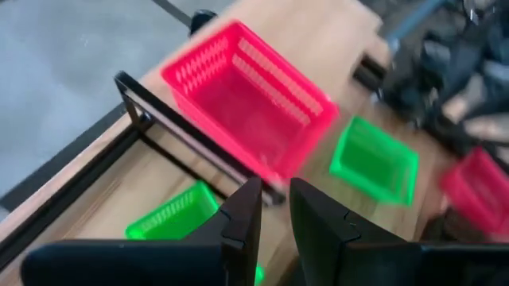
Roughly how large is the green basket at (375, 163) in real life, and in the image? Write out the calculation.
Physical span ~ 15.5 cm
Edges: (338, 141), (414, 184)
Span in pixels = sqrt((414 - 338)**2 + (184 - 141)**2) = 87 px
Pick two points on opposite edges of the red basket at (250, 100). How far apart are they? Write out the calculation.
Physical span ~ 11.7 cm
Edges: (213, 139), (282, 57)
Span in pixels = sqrt((282 - 213)**2 + (139 - 57)**2) = 107 px
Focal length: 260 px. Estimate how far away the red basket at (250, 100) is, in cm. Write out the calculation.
Distance = focal length * physical span / span in pixels = 260 * 11.7 / 107 = 28.4 cm
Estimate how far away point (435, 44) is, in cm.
48.4
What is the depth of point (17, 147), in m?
1.032
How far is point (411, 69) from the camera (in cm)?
55.2
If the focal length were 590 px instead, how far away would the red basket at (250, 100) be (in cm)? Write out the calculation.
Distance = focal length * physical span / span in pixels = 590 * 11.7 / 107 = 64.5 cm
